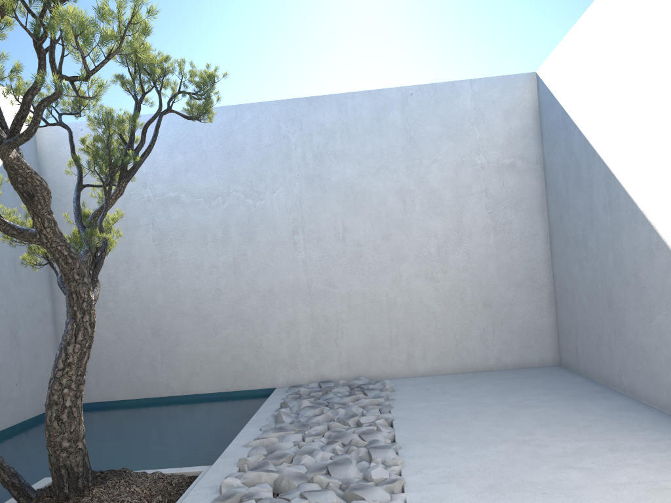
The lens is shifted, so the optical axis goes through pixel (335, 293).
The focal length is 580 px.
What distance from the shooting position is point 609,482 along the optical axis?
2.52m

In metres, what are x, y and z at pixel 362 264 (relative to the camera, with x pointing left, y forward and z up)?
(-0.25, 5.54, 0.28)

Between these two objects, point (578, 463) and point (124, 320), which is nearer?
point (578, 463)

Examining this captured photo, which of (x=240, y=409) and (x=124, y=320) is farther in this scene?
(x=124, y=320)

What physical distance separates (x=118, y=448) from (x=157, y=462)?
0.57 meters

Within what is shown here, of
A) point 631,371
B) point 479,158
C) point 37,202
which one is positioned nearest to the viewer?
point 37,202

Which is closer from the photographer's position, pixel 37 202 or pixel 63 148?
pixel 37 202

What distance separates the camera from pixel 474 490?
257 cm

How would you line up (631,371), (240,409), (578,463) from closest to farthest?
(578,463)
(631,371)
(240,409)

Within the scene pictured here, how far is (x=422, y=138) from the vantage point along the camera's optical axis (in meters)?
5.48

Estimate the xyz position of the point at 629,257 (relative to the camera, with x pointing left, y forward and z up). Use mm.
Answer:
(-1944, 3834, 237)

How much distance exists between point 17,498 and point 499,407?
9.67 ft

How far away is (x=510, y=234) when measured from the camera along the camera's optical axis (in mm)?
5457

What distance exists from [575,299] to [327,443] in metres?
2.62

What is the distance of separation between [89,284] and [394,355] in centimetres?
333

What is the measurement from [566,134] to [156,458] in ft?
13.1

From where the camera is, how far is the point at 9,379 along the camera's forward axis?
4.94m

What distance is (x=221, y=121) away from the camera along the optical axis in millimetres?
5578

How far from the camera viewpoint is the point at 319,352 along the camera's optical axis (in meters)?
5.59

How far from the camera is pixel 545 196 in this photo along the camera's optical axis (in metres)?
5.43

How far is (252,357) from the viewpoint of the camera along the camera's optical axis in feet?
18.5

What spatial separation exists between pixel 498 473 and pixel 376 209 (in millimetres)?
3240

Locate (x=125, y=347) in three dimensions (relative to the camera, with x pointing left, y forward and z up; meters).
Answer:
(2.06, 5.69, -0.53)
